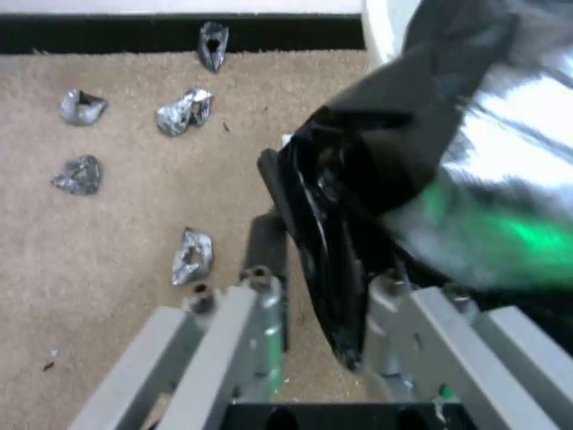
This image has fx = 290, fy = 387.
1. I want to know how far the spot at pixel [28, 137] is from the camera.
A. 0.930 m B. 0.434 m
B. 0.434 m
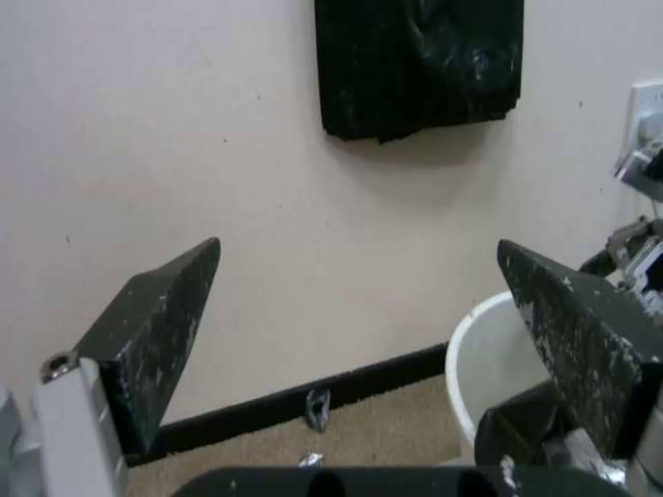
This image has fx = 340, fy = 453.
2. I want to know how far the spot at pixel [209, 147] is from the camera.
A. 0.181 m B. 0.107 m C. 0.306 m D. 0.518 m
D. 0.518 m
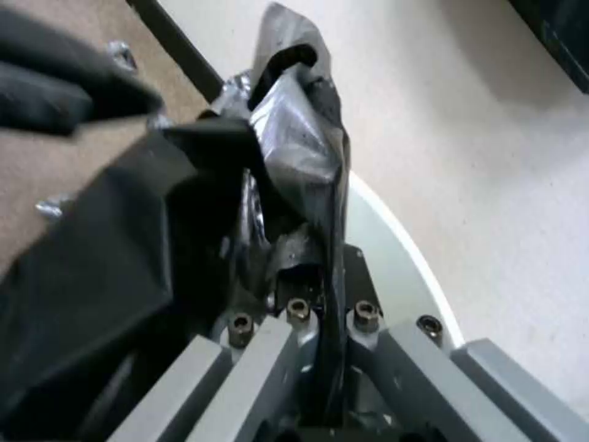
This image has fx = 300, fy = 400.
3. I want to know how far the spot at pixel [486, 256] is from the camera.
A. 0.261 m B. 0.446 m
B. 0.446 m
